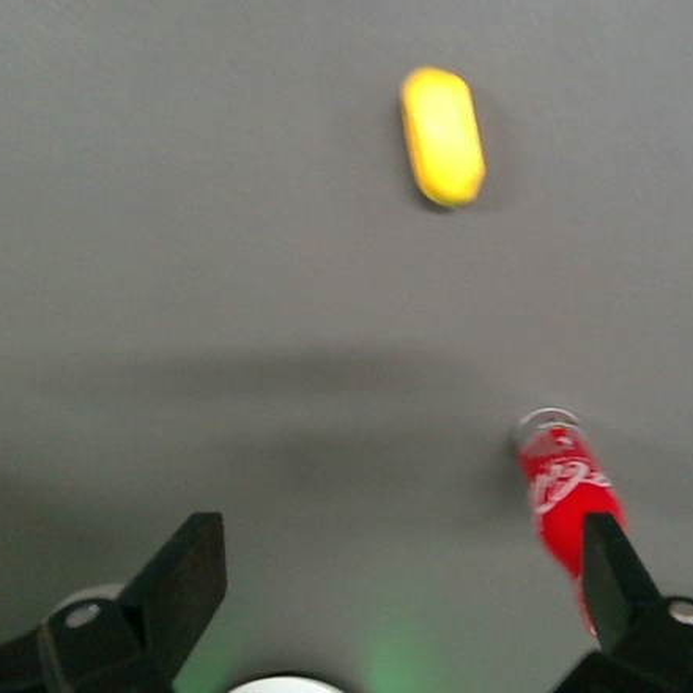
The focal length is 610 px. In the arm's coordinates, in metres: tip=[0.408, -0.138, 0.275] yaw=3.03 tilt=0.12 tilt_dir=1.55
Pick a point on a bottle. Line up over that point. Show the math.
Bottle: at (567, 506)
Where the gripper would land: (417, 291)
Error right in the picture ≈ 0.082 m
Error up in the picture ≈ -0.096 m
Picture right, in the arm's axes = (cos(yaw), sin(yaw)) = (cos(3.03), sin(3.03)) = (-0.994, 0.111)
Picture up, in the arm's axes = (-sin(yaw), cos(yaw)) = (-0.111, -0.994)
Move = error right · picture right + error up · picture up = 0.082 · (-0.994, 0.111) + (-0.096) · (-0.111, -0.994) = (-0.071, 0.105) m
Target = tip + move = (0.408, -0.138) + (-0.071, 0.105) = (0.337, -0.033) m
Distance to move = √((-0.071)² + 0.105²) = 0.127 m
Already lined up (within 0.02 m)? 0.127 ≥ 0.02, so no
